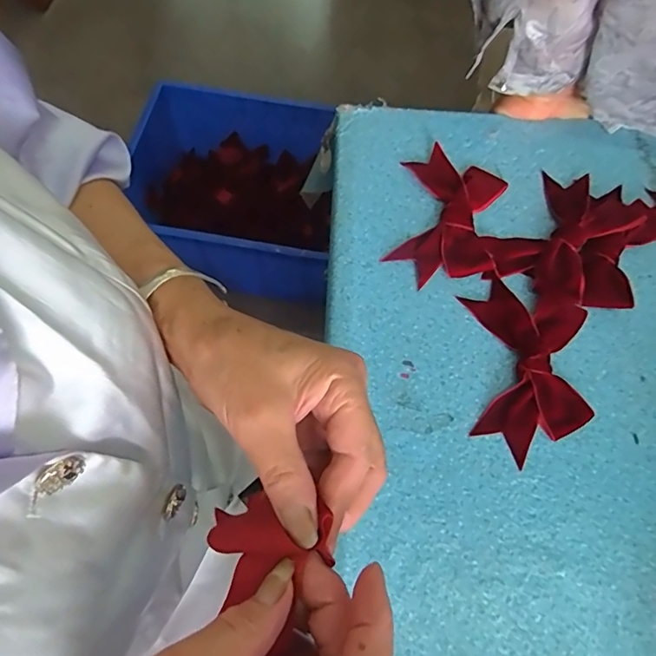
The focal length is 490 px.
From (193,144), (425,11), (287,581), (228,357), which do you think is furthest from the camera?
(425,11)

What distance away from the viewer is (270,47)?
1871 millimetres

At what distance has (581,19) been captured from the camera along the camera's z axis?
39.4 cm

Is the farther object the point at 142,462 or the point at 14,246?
the point at 142,462

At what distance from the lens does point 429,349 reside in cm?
39.6

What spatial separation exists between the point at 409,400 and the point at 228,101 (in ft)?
3.535

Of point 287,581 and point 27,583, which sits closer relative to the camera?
point 27,583

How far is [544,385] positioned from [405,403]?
0.107 m

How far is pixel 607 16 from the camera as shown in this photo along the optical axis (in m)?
0.390

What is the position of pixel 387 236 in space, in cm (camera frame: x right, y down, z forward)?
(5.3, -8.1, 44.0)

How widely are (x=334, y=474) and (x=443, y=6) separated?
6.307 ft

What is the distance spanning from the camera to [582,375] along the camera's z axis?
39.1 centimetres

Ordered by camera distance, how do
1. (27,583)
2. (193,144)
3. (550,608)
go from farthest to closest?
(193,144)
(550,608)
(27,583)

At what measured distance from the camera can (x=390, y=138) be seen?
486mm

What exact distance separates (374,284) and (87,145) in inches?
9.55

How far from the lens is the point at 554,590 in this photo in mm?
328

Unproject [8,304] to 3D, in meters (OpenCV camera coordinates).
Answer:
(-0.122, -0.009, 0.188)

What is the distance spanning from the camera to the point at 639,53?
0.398 metres

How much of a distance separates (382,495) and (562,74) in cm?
39.8

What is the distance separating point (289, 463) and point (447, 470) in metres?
0.177

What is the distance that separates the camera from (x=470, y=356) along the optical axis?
1.297ft

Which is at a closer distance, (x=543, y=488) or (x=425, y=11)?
(x=543, y=488)

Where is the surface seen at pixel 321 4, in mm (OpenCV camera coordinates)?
(-24, -1213, 1854)
